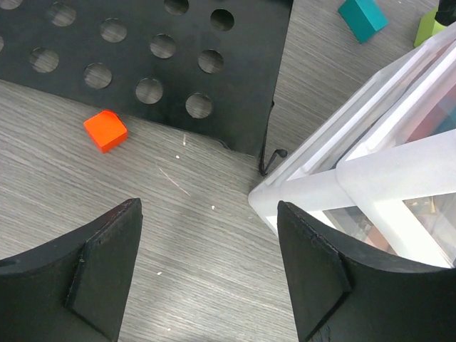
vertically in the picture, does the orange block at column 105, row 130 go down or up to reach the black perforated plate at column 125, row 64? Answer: up
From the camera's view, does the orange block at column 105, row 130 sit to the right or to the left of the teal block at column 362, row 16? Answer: left
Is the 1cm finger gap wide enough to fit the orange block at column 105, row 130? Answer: no
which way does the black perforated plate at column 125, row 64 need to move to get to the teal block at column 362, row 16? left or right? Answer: right
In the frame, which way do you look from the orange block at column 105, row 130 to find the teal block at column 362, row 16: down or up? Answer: up
